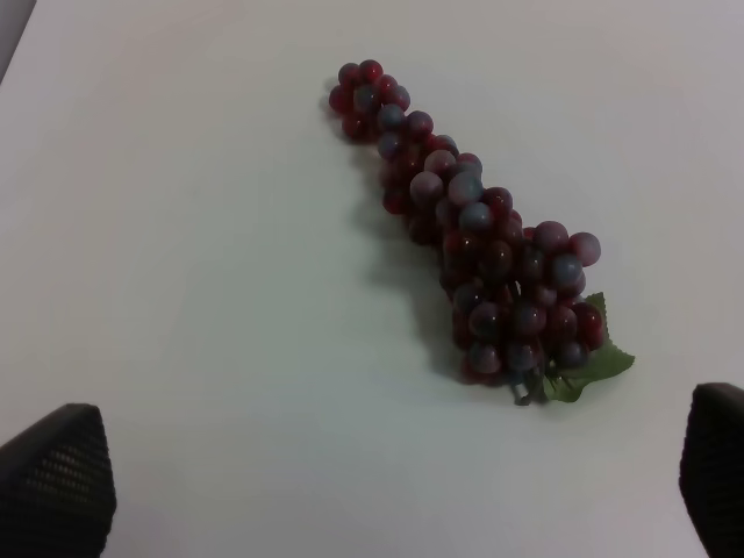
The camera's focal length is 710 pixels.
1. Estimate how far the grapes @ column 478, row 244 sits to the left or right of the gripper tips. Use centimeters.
5.3 cm to the right
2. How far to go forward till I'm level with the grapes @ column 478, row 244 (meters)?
0.249 m
